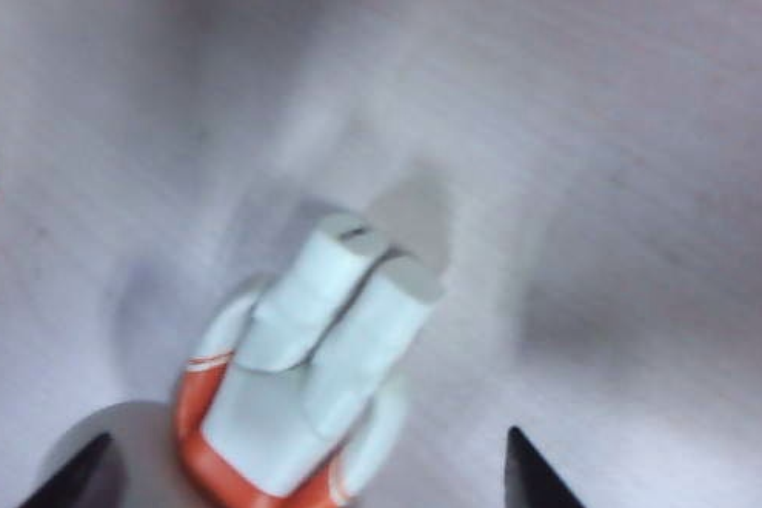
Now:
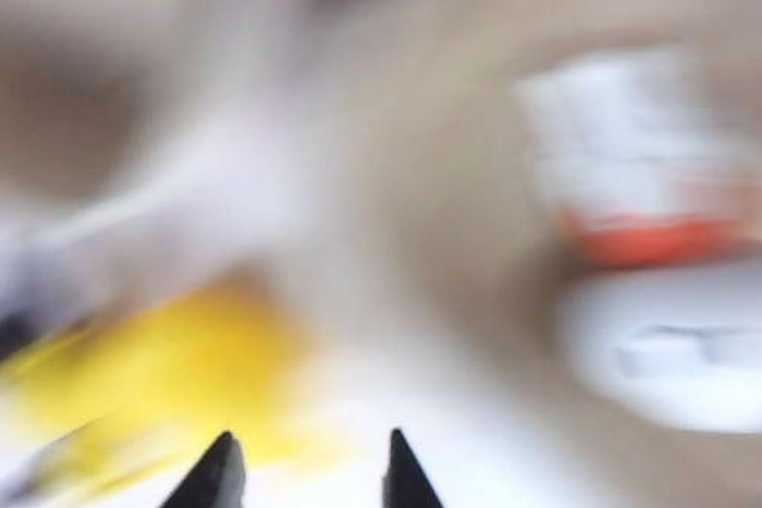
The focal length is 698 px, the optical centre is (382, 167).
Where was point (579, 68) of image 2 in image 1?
out of view
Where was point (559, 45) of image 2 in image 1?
out of view
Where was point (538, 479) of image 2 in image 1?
out of view
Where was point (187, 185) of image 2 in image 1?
out of view
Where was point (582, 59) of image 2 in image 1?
out of view
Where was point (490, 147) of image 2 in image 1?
out of view
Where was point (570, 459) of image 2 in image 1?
out of view
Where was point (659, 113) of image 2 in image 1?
out of view
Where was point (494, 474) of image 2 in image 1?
out of view
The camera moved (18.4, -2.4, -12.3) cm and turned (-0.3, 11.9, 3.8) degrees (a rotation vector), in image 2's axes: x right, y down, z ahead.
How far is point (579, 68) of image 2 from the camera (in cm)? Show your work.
Match in image 1: out of view, so can't triangulate
Depth ≈ 17.7 cm
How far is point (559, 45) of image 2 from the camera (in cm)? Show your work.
Match in image 1: out of view, so can't triangulate
Depth ≈ 17.8 cm
